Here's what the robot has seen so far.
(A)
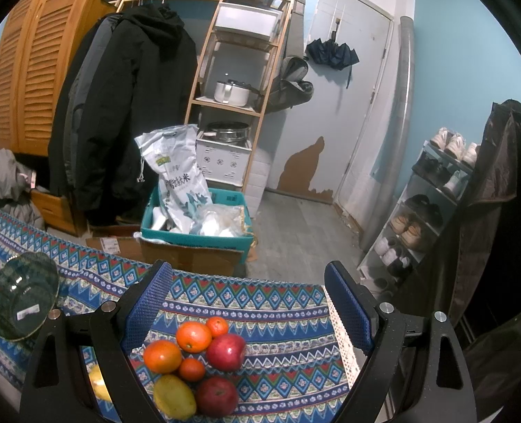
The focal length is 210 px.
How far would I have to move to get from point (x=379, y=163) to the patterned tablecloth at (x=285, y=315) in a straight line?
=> About 1511 mm
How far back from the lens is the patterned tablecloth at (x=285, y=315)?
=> About 434 mm
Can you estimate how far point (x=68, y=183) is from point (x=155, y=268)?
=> About 796 mm
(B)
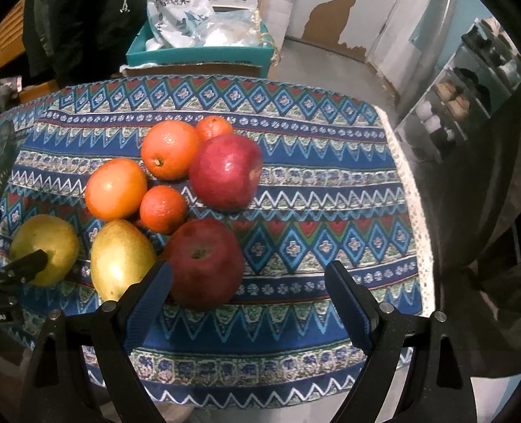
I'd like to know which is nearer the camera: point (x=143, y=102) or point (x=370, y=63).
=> Point (x=143, y=102)
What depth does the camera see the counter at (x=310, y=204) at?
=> About 236 mm
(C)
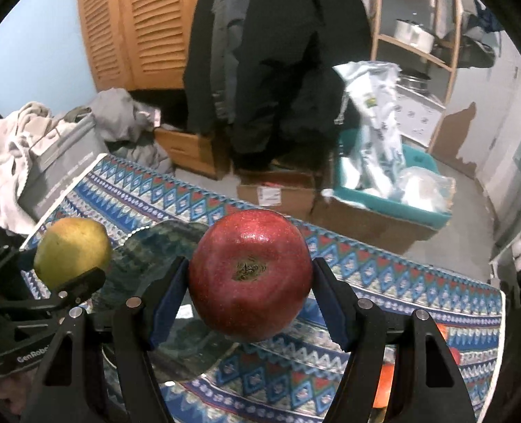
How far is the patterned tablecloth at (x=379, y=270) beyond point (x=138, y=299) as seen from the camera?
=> About 225 mm
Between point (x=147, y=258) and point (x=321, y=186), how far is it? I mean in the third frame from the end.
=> About 1593 mm
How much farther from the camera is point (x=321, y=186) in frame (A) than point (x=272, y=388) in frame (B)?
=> 1727 mm
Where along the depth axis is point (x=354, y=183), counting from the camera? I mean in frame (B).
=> About 252 mm
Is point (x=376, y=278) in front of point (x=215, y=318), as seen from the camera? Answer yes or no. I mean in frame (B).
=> No
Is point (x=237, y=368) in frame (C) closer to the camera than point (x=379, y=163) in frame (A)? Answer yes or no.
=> Yes
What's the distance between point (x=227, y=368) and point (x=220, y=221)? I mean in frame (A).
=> About 458 mm
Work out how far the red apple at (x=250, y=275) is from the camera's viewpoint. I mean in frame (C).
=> About 90 mm
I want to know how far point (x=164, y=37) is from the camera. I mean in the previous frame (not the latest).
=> About 355 mm
